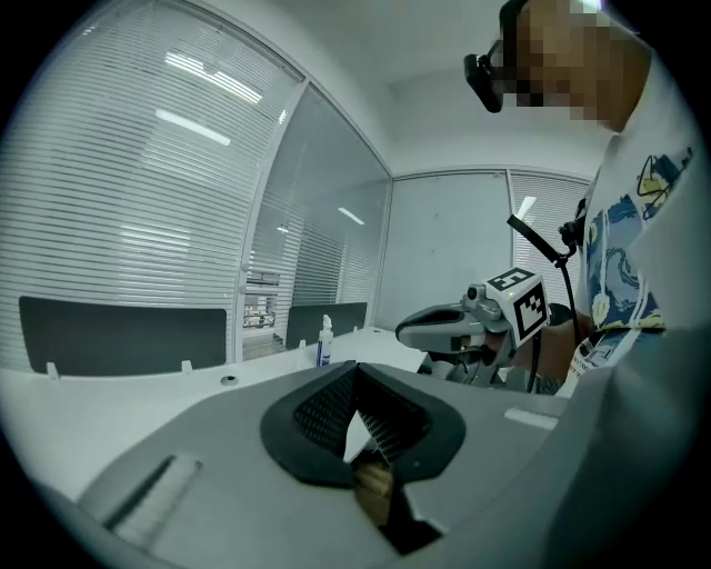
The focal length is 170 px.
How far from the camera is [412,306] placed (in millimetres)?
1513

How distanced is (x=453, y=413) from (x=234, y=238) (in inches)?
32.22

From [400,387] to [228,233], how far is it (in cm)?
79.0

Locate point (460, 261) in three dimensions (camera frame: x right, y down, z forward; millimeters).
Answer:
(922, -188, 1330)

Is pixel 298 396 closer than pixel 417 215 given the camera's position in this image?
Yes

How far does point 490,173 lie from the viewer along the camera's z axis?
1.191 meters

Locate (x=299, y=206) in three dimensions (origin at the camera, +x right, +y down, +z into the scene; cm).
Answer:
(-31.3, -43.1, 86.5)

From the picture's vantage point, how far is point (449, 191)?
1397mm

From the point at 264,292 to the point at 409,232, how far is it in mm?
1384

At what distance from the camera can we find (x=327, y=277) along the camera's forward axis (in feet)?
3.657

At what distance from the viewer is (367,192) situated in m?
1.383

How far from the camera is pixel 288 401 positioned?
6.0 cm

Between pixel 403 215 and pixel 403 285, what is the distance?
72.1 centimetres

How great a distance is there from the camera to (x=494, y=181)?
3.845 feet

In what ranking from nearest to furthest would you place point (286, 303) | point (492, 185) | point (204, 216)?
1. point (204, 216)
2. point (286, 303)
3. point (492, 185)

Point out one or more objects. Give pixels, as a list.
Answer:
- blinds [122,200]

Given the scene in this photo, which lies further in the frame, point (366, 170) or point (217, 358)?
point (366, 170)

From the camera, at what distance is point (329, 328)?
77.6 cm
